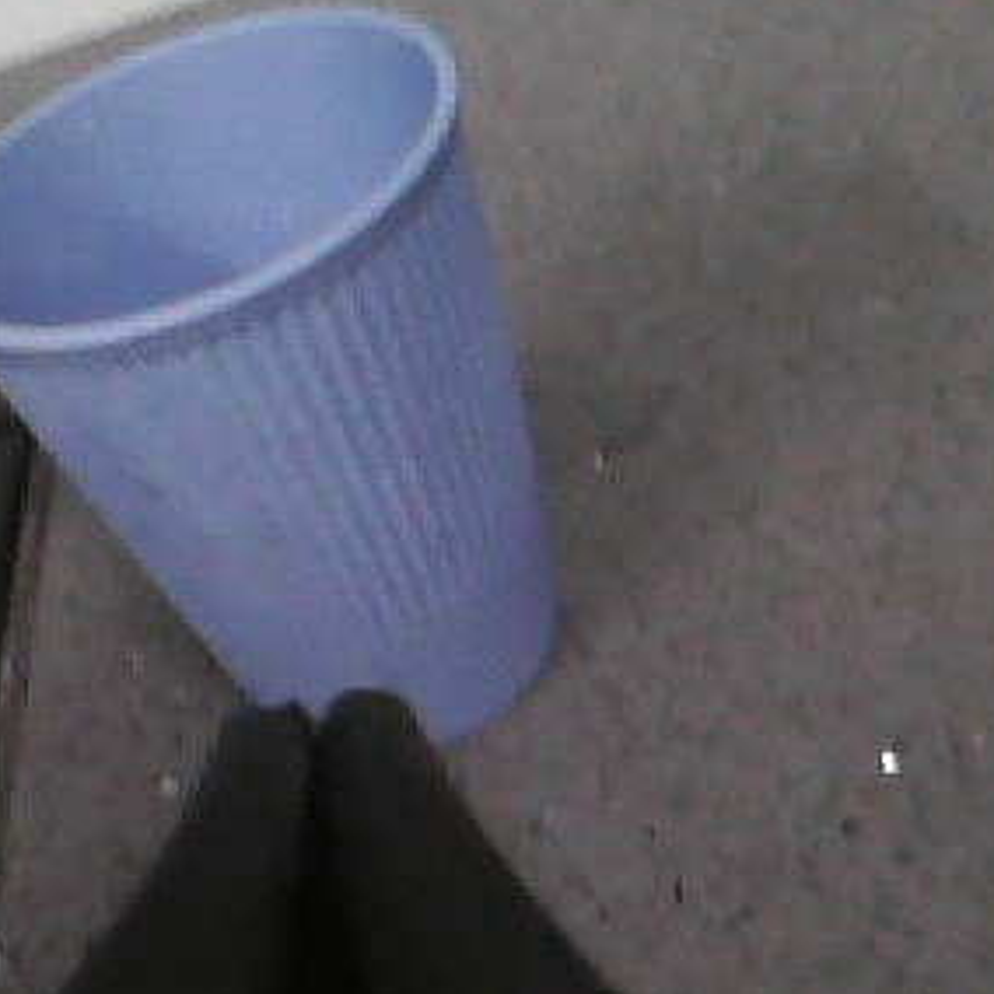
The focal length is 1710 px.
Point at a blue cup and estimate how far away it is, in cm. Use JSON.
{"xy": [264, 365], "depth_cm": 22.1}
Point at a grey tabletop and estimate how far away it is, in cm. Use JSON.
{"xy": [981, 439], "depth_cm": 29.7}
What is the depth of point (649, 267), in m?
0.370
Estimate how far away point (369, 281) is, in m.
0.222
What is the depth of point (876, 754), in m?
0.254
